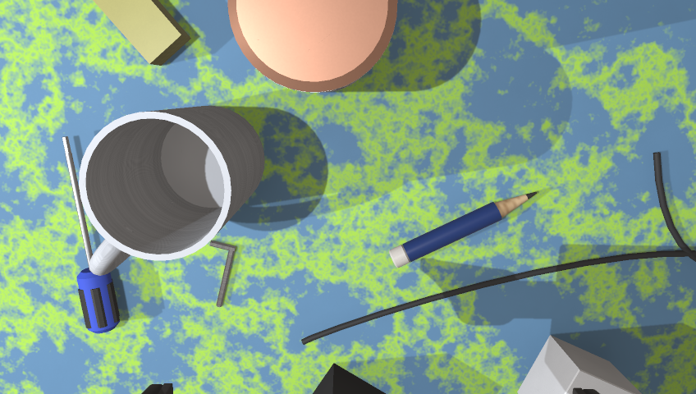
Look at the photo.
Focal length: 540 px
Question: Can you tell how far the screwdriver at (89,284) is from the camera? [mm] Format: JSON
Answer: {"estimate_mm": 332}

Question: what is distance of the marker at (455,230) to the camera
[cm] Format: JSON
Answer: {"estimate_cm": 33.6}

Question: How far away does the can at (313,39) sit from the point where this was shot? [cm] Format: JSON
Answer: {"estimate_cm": 20.8}

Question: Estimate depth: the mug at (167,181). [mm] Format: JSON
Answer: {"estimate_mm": 336}

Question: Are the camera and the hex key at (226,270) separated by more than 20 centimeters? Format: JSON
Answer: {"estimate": true}

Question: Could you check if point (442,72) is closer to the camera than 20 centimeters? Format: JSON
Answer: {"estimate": false}

